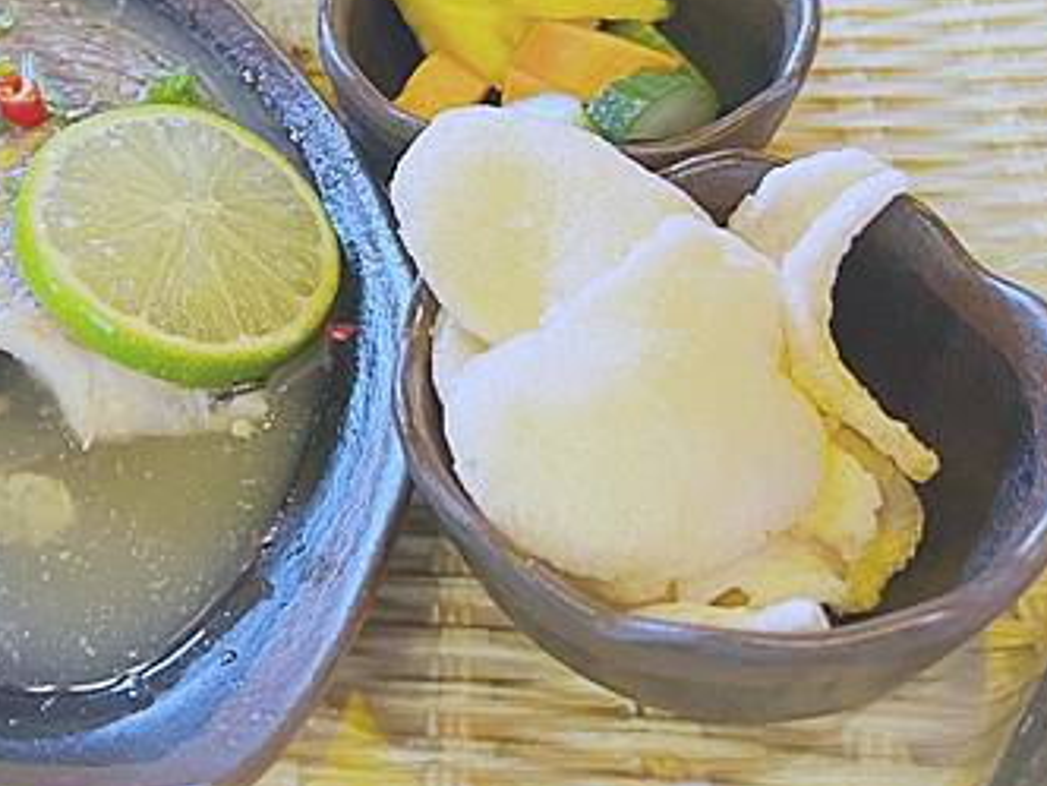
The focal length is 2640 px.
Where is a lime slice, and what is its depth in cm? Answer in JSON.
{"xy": [175, 244], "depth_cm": 45.5}
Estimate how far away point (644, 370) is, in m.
0.379
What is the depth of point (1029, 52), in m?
0.515
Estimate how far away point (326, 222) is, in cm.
46.6
